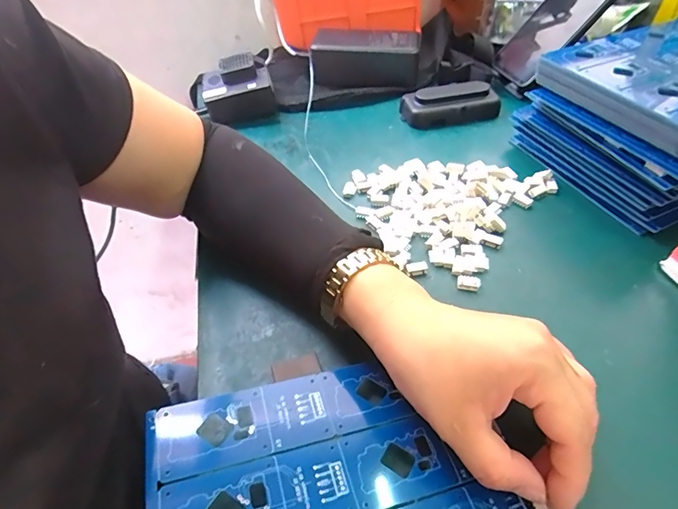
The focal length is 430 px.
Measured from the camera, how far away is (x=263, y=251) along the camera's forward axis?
0.312 m

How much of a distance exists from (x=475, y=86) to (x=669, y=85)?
0.198 meters

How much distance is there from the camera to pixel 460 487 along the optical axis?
0.221m

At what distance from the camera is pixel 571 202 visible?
0.385 metres

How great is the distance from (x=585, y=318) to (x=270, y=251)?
225 mm

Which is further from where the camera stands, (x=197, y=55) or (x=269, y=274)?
(x=197, y=55)

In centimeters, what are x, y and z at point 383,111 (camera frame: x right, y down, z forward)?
(5.2, -16.9, 51.0)

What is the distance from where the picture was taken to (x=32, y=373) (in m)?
0.160

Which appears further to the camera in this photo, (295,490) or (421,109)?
(421,109)

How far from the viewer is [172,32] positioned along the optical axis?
58.5 cm

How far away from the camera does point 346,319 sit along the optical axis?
0.261 m

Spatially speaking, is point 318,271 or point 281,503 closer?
point 281,503

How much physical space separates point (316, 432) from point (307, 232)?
123 millimetres

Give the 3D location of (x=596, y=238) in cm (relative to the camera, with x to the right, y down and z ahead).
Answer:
(21.1, -1.3, 35.4)

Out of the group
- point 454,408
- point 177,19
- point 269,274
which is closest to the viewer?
point 454,408

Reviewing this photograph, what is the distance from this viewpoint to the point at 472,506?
0.215 m

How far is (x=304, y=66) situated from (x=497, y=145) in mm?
272

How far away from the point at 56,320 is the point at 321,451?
0.457 ft

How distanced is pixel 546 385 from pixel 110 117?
27.3 cm

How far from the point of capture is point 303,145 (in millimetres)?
466

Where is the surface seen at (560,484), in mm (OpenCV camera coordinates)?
(103, 107, 200)

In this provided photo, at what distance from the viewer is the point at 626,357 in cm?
28.1

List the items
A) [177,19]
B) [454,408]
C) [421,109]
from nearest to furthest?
[454,408], [421,109], [177,19]
